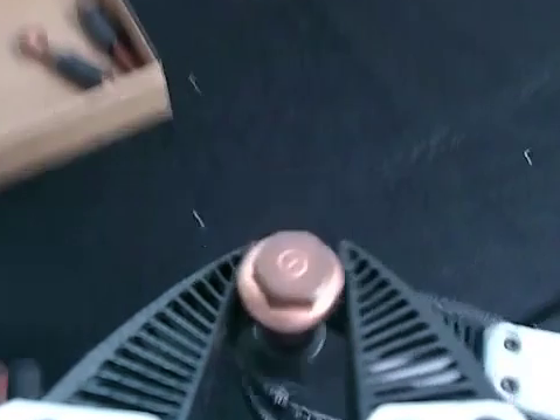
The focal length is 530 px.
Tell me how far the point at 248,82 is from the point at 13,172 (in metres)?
0.16

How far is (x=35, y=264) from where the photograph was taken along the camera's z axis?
313 mm

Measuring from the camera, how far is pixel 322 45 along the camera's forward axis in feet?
1.30

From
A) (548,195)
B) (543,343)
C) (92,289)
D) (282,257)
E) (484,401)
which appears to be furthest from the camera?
(548,195)

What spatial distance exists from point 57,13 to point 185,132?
0.436 ft

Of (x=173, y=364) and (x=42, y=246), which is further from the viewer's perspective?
(x=42, y=246)

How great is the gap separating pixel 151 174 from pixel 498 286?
23.1cm

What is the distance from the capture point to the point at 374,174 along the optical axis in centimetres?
35.4

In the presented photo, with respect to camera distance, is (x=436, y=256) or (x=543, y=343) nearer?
(x=543, y=343)

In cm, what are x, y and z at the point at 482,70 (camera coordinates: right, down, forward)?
(15.6, -10.7, 39.7)

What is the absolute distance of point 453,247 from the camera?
337 millimetres

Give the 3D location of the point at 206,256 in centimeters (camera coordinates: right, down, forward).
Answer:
(-4.4, 2.8, 32.2)

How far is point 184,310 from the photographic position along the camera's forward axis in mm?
105

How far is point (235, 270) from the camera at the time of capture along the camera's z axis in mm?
114

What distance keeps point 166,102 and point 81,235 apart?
102mm

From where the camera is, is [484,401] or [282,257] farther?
[282,257]

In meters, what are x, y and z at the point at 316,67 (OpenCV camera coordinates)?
(0.027, -0.106, 0.386)

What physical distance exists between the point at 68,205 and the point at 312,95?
0.582 ft

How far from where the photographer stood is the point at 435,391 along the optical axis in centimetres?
7.9

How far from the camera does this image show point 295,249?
0.10m

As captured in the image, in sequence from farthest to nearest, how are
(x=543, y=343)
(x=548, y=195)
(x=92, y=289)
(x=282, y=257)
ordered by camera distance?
1. (x=548, y=195)
2. (x=92, y=289)
3. (x=543, y=343)
4. (x=282, y=257)

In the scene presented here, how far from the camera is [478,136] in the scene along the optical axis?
373 millimetres

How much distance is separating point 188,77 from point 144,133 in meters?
0.05
